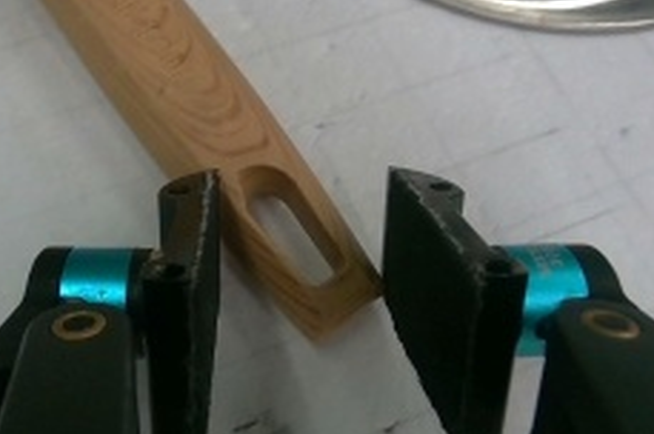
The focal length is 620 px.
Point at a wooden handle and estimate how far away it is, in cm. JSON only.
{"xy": [187, 101], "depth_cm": 11.0}
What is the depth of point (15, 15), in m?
0.14
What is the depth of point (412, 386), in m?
0.11
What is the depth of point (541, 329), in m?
0.07
